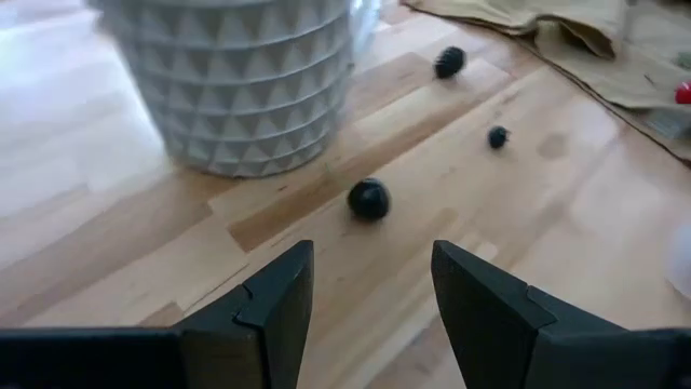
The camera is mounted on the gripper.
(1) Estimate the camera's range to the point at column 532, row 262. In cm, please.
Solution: 20.0 centimeters
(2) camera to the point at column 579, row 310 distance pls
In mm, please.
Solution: 65 millimeters
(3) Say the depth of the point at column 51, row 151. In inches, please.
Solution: 8.6 inches
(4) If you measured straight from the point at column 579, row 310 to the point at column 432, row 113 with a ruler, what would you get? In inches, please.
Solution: 8.9 inches
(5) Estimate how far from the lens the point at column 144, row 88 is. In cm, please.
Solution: 18.1 centimeters
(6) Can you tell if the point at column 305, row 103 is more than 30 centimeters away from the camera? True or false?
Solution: false
